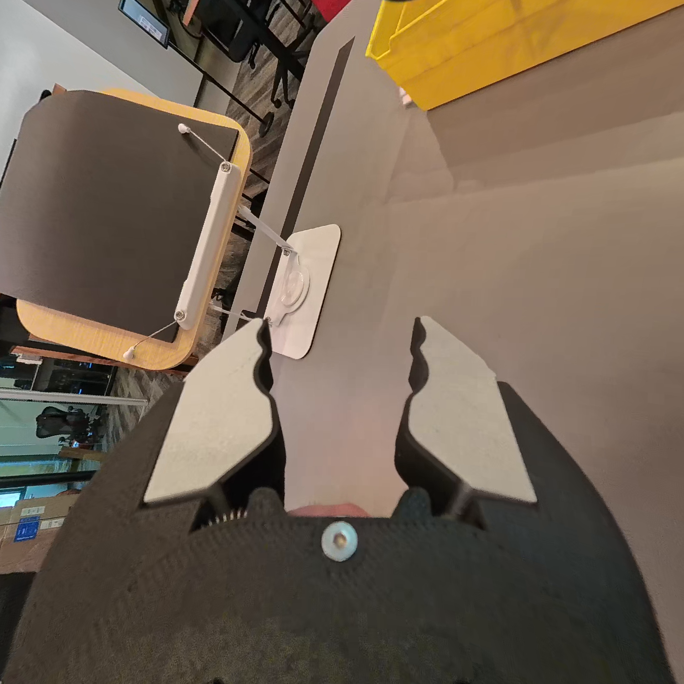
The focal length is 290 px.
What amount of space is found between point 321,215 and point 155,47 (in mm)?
5488

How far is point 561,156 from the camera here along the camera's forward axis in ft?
0.825

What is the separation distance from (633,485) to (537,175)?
0.840ft

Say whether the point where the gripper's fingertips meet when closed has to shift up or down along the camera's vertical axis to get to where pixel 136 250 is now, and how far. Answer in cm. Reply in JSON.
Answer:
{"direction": "up", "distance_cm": 10.6}

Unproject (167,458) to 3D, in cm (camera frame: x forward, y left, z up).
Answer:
(6.6, 4.0, -2.7)

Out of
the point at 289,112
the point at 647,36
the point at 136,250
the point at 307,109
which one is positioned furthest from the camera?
the point at 289,112

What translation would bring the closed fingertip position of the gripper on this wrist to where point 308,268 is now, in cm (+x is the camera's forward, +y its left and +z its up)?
(34.7, 5.8, 11.5)

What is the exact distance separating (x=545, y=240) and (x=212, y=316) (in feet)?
9.486

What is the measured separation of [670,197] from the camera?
0.197 meters

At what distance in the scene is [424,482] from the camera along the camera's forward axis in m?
0.069

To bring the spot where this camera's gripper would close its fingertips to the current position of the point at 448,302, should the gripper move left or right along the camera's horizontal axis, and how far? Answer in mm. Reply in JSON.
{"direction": "right", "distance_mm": 110}

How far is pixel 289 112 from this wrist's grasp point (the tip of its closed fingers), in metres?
3.201

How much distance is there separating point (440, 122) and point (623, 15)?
16.7 centimetres

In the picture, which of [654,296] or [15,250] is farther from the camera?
[15,250]

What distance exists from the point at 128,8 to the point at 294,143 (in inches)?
110.32

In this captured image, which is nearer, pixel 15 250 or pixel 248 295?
pixel 15 250

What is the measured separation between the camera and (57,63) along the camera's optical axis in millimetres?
3085

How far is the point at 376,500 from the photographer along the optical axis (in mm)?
304

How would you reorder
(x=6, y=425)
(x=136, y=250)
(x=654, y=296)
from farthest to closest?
(x=6, y=425), (x=136, y=250), (x=654, y=296)

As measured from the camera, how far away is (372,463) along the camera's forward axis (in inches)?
12.56

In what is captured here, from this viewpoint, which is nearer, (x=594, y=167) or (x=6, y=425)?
(x=594, y=167)

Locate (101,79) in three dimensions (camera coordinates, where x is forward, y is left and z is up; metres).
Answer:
(3.320, 2.784, 3.032)

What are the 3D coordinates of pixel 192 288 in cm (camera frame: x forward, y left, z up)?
(34.3, 17.8, 6.4)

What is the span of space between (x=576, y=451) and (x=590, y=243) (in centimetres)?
15.8

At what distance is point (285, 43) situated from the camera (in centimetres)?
306.4

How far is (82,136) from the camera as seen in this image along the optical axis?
377mm

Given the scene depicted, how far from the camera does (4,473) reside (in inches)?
164.68
